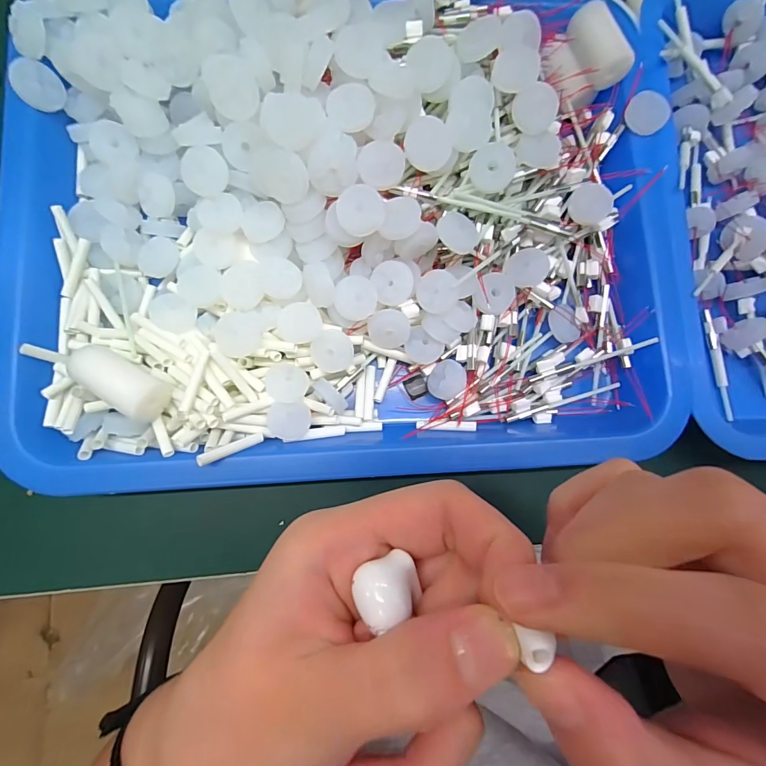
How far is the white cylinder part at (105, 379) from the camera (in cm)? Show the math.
Endpoints: (27, 344), (154, 420)
Actual size ≈ 6.7 cm
Size in the image = sqrt((154 - 27)^2 + (420 - 344)^2) = 148 px
Focal length ≈ 400 px
Distance from the camera = focal length * actual size / size in the image = 400 * 6.7 / 148 = 18.1 cm
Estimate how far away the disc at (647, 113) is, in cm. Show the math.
Endpoints: (623, 112), (671, 112)
Actual size ≈ 2.5 cm
Size in the image = 671 - 623 = 48 px
Distance from the camera = focal length * actual size / size in the image = 400 * 2.5 / 48 = 20.8 cm
